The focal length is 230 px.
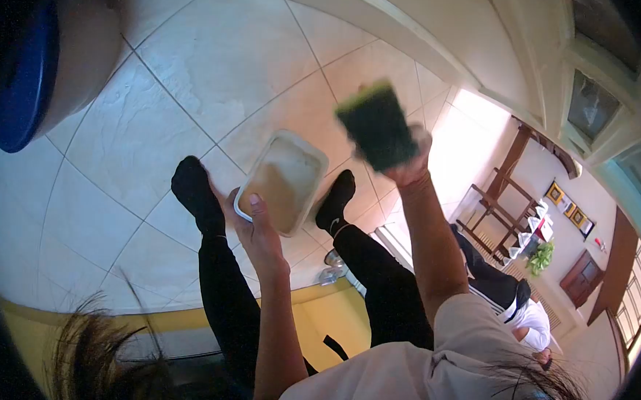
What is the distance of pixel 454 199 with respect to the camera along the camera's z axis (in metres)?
1.521

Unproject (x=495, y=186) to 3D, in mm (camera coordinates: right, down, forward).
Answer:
(1664, -136, 1673)

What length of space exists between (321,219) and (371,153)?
0.557 metres

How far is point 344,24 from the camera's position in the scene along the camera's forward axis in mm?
428

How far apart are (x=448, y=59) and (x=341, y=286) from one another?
114.4 centimetres

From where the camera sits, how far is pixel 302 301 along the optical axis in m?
1.075

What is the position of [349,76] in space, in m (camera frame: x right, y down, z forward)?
(0.075, -0.335, 0.539)

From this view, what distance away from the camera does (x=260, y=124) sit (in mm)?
523

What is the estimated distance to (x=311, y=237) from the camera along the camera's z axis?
0.897 metres

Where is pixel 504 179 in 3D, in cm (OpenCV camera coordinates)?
(172.0, -19.2, 159.1)

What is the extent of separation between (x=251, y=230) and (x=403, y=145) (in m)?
0.207

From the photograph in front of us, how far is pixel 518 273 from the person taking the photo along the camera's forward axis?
1.579 m

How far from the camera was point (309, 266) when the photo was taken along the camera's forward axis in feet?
3.419

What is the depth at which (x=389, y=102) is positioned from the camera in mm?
206

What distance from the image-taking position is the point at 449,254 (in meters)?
0.290
